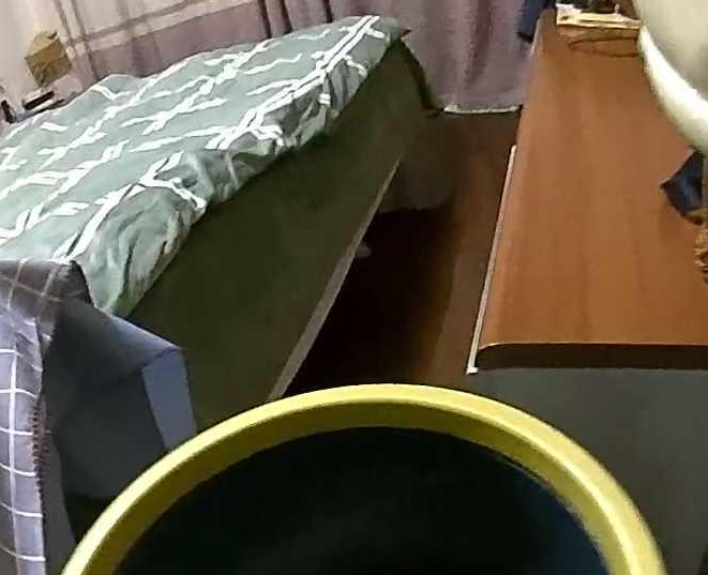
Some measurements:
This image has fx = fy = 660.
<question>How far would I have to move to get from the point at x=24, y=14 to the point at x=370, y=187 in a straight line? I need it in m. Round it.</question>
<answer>Roughly 2.7 m.</answer>
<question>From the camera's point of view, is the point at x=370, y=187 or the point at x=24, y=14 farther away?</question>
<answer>The point at x=24, y=14.</answer>
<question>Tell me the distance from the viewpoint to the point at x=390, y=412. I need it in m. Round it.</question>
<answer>Roughly 0.3 m.</answer>
